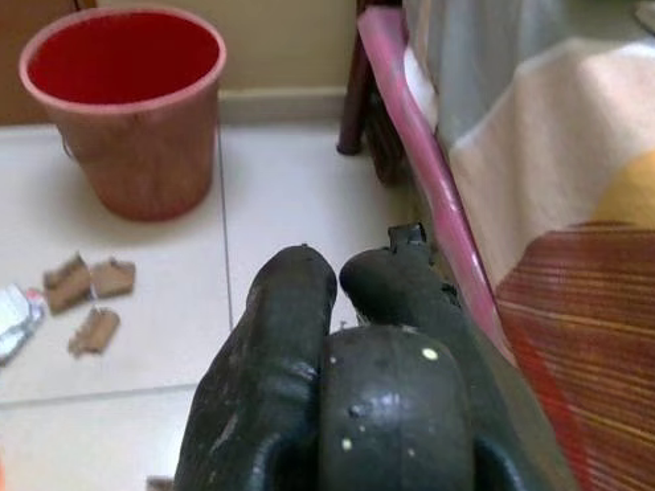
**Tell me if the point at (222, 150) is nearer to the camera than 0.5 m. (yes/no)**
no

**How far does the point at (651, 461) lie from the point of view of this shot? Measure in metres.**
It's roughly 0.361 m from the lens.

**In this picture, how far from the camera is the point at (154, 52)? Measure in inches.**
Close to 36.1 in.

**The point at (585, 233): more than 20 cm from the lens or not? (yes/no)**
yes

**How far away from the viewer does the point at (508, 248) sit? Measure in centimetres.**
Roughly 51.2 cm from the viewpoint.

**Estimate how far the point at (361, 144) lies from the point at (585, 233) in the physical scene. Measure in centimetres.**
My estimate is 71.3 cm.

